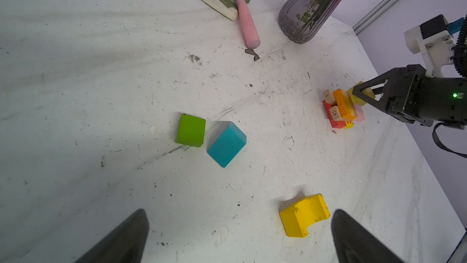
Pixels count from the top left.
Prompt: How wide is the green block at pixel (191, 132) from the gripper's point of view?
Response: 2.9 cm.

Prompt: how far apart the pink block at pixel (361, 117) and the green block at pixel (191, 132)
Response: 33.8 cm.

